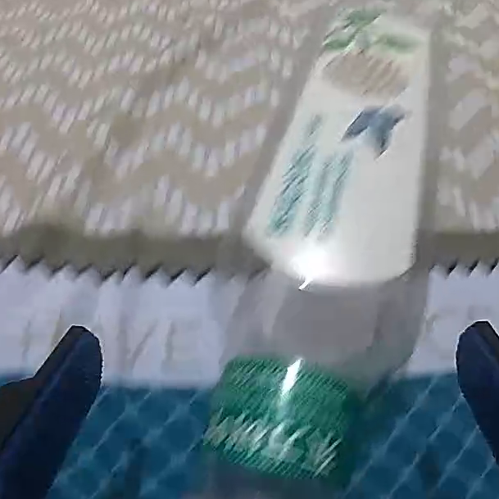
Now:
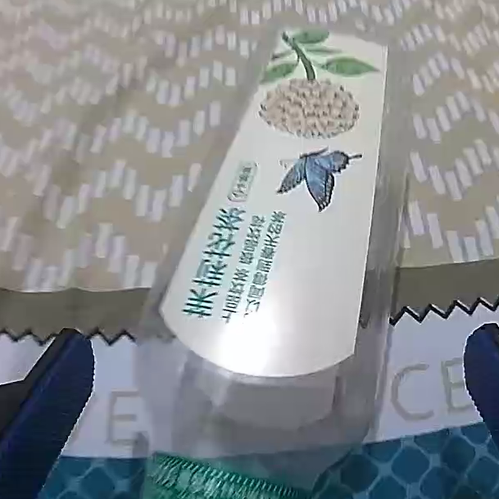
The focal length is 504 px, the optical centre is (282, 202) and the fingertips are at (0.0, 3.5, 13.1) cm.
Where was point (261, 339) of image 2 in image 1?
[337, 253]
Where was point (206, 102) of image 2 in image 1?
[253, 80]
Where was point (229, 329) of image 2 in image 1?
[308, 246]
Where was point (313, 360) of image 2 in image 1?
[380, 270]
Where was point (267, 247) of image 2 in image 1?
[337, 181]
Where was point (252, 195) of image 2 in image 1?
[321, 140]
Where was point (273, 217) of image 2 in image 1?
[341, 158]
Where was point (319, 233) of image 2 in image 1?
[377, 175]
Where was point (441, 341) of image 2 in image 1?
[465, 294]
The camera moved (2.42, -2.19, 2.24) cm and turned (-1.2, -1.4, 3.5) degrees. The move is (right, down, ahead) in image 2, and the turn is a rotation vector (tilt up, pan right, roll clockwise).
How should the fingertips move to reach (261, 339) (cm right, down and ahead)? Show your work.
Same point in image 1: (337, 253)
Lens distortion: small
Corrected for the turn = (337, 253) rotated by (1.2, 1.4, -3.5) degrees = (352, 239)
Shift in y = 239 - 339 = -100 px
Pixels from centre = 239 - 202 = 37 px
Depth = (focal length * move down - pixels from centre * move ahead) / shift = (504 * (-2.19) - 37 * 2.24) / (-100) = (-1103.76 - 82.88) / (-100) = -1186.64 / (-100) = 11.9 cm
Right of the camera = (x - centre x) * depth / focal length = (261 - 282) * 11.9 / 504 = -0.5 cm
Down from the camera = (y - centre y) * depth / focal length = (339 - 202) * 11.9 / 504 = 3.2 cm
From the fingertips = (right, down, depth) - fingertips = (-0.5, 3.2, 11.9) - (0.0, 3.5, 13.1) = (-0.5, -0.3, -1.2) cm
Would the fingertips close on that exact spot? yes
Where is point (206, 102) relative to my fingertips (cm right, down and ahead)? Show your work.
Same point in image 1: (253, 80)
Lens distortion: small
Corrected for the turn = (253, 80) rotated by (1.2, 1.4, -3.5) degrees = (257, 71)
Shift in x = 257 - 206 = 51 px
Pixels from centre = 257 - 282 = -25 px
Depth = (focal length * move right - pixels from centre * move ahead) / shift = (504 * 2.42 - (-25) * 2.24) / 51 = (1219.68 - (-56)) / 51 = 1275.68 / 51 = 25.0 cm
Right of the camera ≈ -3.9 cm
Down from the camera ≈ -5.1 cm
From the fingertips = (right, down, depth) - fingertips = (-3.9, -5.1, 25.0) - (0.0, 3.5, 13.1) = (-3.9, -8.6, 11.9) cm
Would the fingertips close on that exact spot? no
